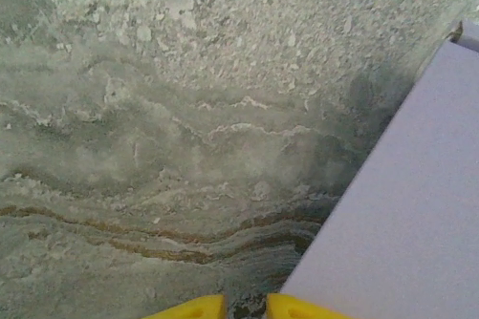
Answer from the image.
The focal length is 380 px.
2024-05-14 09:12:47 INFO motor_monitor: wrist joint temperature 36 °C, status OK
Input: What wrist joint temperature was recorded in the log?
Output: 36 °C
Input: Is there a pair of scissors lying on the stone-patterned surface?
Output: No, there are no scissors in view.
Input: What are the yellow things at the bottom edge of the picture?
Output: The gripper's fingers
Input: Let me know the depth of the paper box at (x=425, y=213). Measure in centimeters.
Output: About 9.4 cm.
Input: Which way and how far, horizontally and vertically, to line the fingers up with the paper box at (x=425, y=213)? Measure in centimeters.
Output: Right: 4.5 cm, up: 2.3 cm.
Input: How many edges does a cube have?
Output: Twelve
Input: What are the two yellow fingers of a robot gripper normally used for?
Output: Grasping and holding objects
